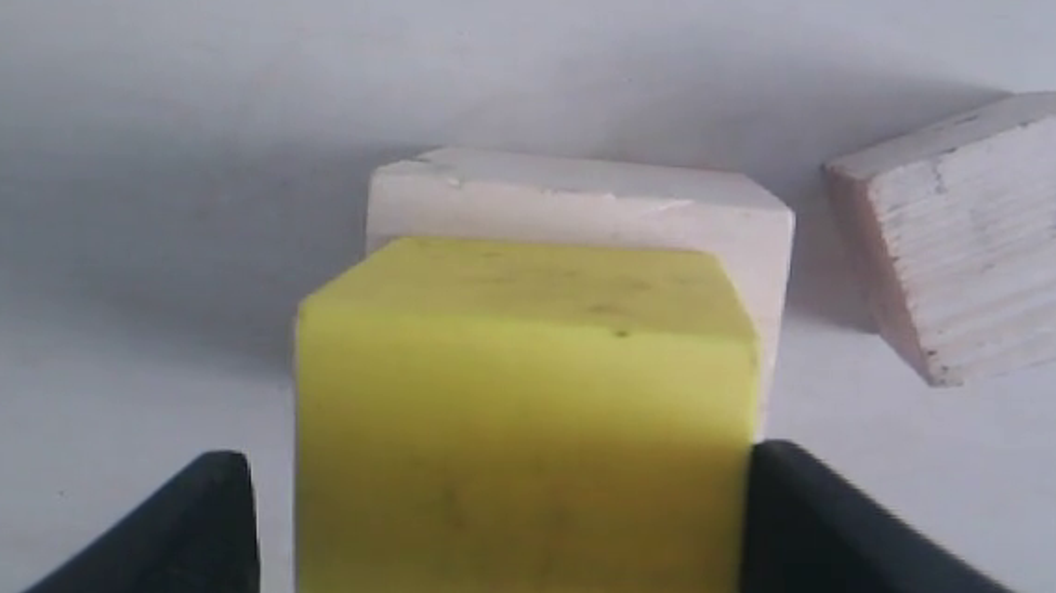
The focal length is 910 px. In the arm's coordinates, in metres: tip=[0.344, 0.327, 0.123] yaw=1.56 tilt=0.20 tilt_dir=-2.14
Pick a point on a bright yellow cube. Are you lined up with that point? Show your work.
Bright yellow cube: at (528, 417)
Going straight down, the gripper lands at: (498, 511)
Error right in the image ≈ 0.003 m
Error up in the image ≈ 0.013 m
Image right, in the arm's axes = (cos(yaw), sin(yaw)) = (cos(1.56), sin(1.56)) = (0.011, 1.000)
Image up, in the arm's axes = (-sin(yaw), cos(yaw)) = (-1.000, 0.011)
Move = error right · image right + error up · image up = 0.003 · (0.011, 1.000) + 0.013 · (-1.000, 0.011) = (-0.013, 0.003) m
Goal = tip + move = (0.344, 0.327) + (-0.013, 0.003) = (0.331, 0.330) m
Distance to move = √((-0.013)² + 0.003²) = 0.013 m
Lined up (within 0.02 m)? 0.013 < 0.02, so yes
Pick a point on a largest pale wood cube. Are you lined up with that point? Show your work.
Largest pale wood cube: at (962, 212)
Going straight down, the gripper lands at: (498, 511)
Error right in the image ≈ 0.083 m
Error up in the image ≈ 0.027 m
Image right, in the arm's axes = (cos(yaw), sin(yaw)) = (cos(1.56), sin(1.56)) = (0.011, 1.000)
Image up, in the arm's axes = (-sin(yaw), cos(yaw)) = (-1.000, 0.011)
Move = error right · image right + error up · image up = 0.083 · (0.011, 1.000) + 0.027 · (-1.000, 0.011) = (-0.026, 0.083) m
Goal = tip + move = (0.344, 0.327) + (-0.026, 0.083) = (0.318, 0.410) m
Distance to move = √((-0.026)² + 0.083²) = 0.087 m
Lined up (within 0.02 m)? 0.087 ≥ 0.02, so no
